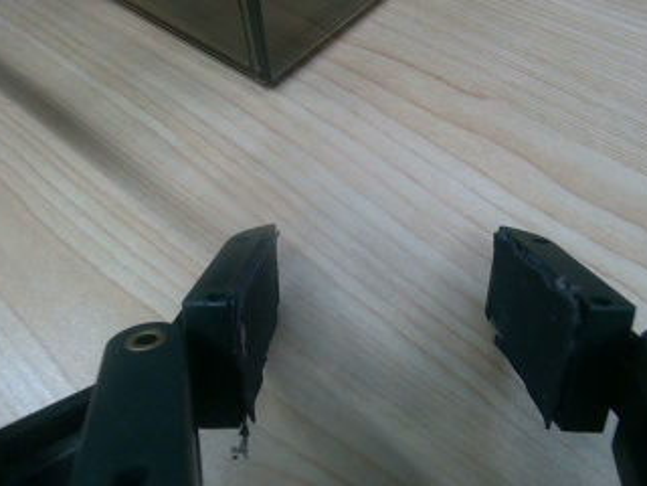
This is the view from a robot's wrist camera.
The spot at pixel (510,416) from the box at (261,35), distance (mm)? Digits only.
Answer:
121
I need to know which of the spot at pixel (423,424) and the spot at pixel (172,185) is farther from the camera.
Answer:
spot at pixel (172,185)
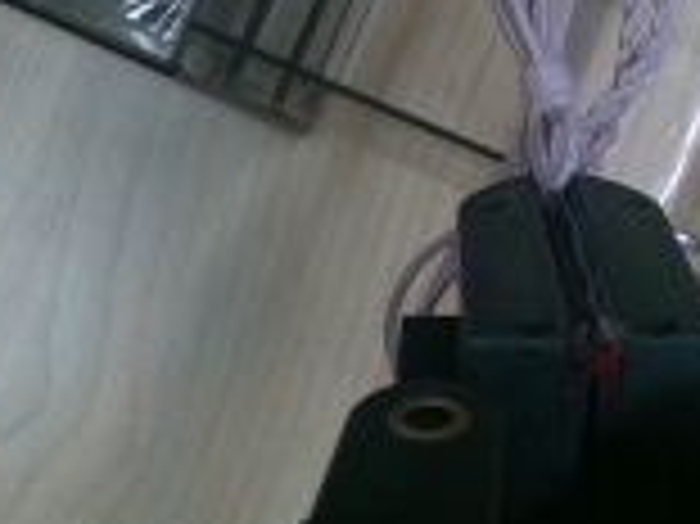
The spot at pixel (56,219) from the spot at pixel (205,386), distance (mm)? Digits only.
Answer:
55
